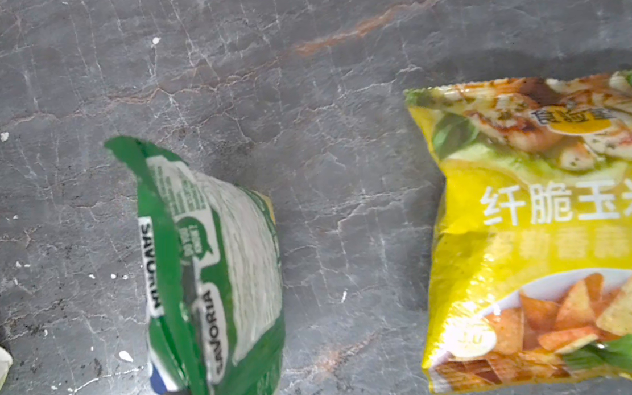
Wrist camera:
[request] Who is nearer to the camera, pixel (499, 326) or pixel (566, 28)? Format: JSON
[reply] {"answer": "pixel (499, 326)"}
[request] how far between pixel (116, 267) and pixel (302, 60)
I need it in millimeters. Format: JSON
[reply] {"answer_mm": 157}
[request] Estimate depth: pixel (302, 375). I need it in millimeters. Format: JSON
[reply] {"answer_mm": 231}
